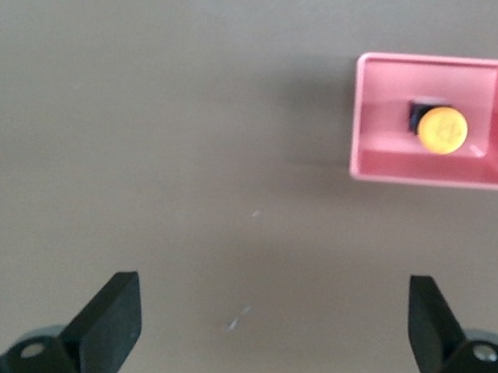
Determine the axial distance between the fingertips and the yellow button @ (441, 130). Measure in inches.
8.5 in.

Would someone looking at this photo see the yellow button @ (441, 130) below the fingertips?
No.

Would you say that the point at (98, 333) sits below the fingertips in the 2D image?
Yes.

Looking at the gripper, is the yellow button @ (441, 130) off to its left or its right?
Right.

